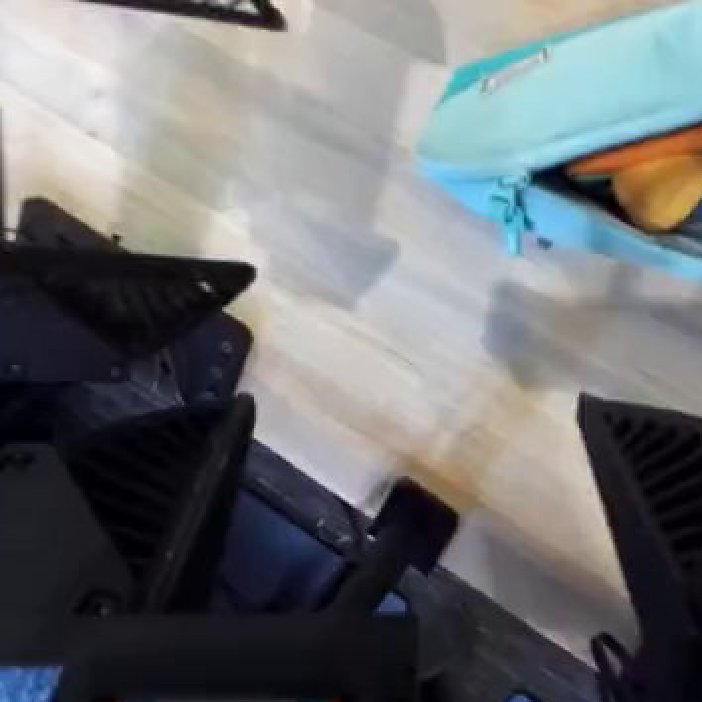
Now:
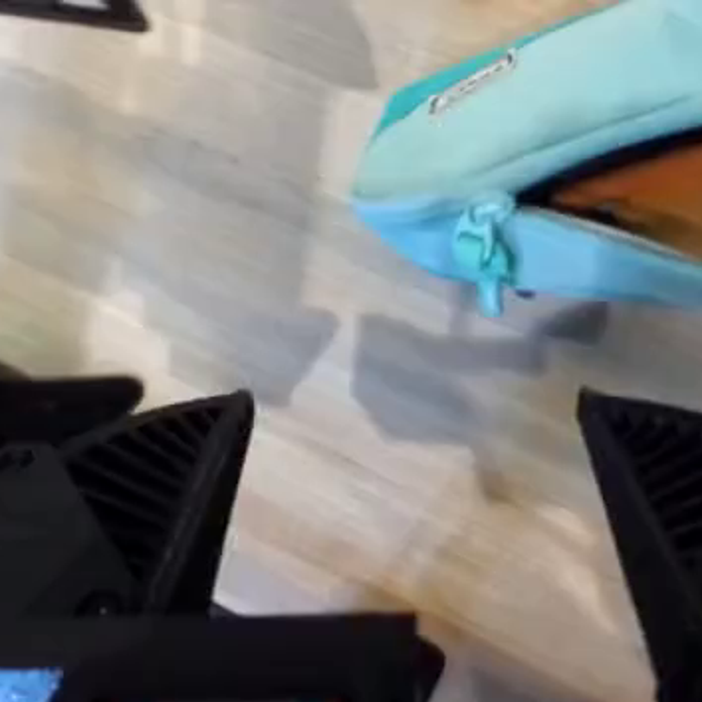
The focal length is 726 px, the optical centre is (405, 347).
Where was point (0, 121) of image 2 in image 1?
[153, 66]
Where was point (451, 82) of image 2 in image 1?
[500, 66]
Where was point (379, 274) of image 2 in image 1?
[435, 211]
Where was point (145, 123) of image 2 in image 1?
[265, 76]
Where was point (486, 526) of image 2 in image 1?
[500, 417]
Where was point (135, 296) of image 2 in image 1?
[244, 213]
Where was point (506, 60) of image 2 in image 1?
[543, 54]
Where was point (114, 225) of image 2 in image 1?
[234, 155]
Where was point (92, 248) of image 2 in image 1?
[215, 172]
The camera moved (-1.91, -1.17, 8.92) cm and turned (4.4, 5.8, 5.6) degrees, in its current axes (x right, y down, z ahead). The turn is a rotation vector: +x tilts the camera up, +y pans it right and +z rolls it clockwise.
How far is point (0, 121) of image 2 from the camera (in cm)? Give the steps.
Same point in image 1: (153, 66)
Lens distortion: small
Without the rotation = (153, 66) rotated by (-4.4, -5.8, -5.6) degrees = (51, 147)
Parallax in x = 51 - 0 = 51 px
Pixels from centre = 51 - 405 = -354 px
Depth = (focal length * move right - pixels from centre * move ahead) / parallax = (726 * (-1.91) - (-354) * 8.92) / 51 = (-1386.66 - (-3157.68)) / 51 = 1771.02 / 51 = 34.7 cm
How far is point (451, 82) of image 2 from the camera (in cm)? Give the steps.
Same point in image 1: (500, 66)
Lens distortion: small
Without the rotation = (500, 66) rotated by (-4.4, -5.8, -5.6) degrees = (400, 126)
Parallax in x = 400 - 451 = -51 px
Pixels from centre = 400 - 405 = -5 px
Depth = (focal length * move right - pixels from centre * move ahead) / parallax = (726 * (-1.91) - (-5) * 8.92) / (-51) = (-1386.66 - (-44.6)) / (-51) = -1342.06 / (-51) = 26.3 cm
